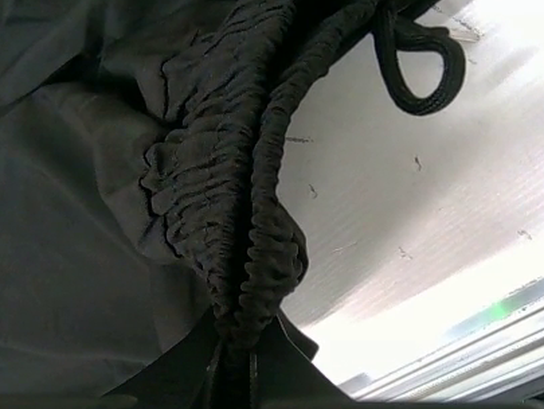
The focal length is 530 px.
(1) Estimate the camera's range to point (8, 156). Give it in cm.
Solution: It's 26.7 centimetres away.
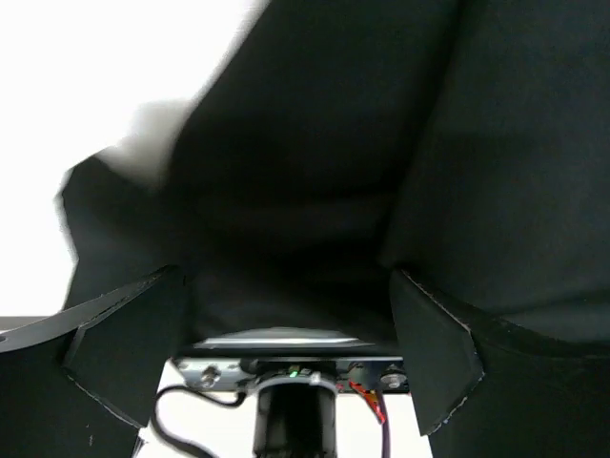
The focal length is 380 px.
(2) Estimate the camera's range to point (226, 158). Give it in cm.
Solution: It's 14.2 centimetres away.
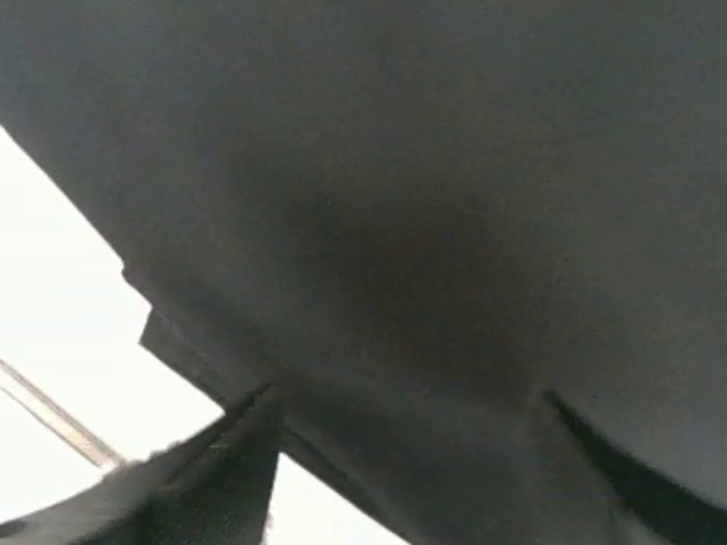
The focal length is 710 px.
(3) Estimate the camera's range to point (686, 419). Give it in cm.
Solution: It's 16.2 centimetres away.
